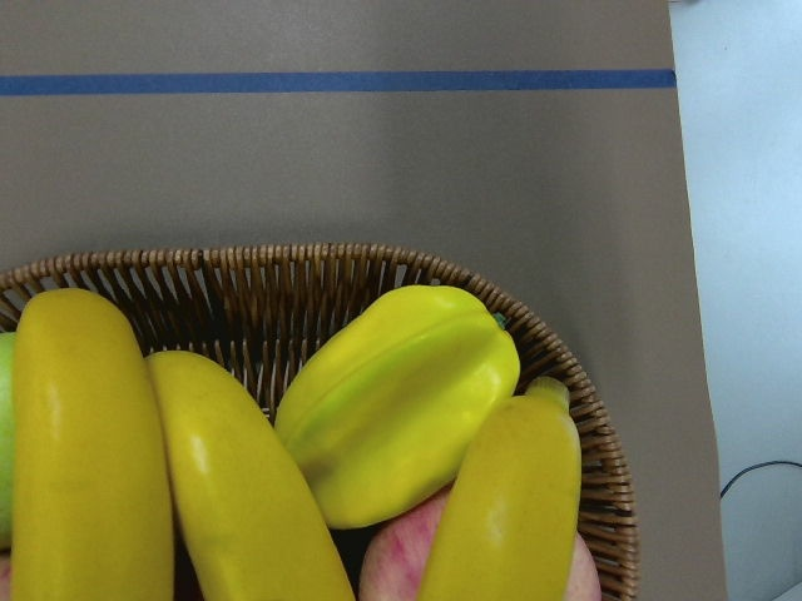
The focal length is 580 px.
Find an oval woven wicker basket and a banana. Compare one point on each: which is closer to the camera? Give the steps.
Oval woven wicker basket: pixel (255, 307), depth: about 24.4 cm
Banana: pixel (257, 539), depth: about 16.2 cm
Depths: 16.2 < 24.4
Answer: banana
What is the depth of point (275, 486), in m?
0.171
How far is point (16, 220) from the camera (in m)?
0.268
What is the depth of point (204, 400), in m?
0.177
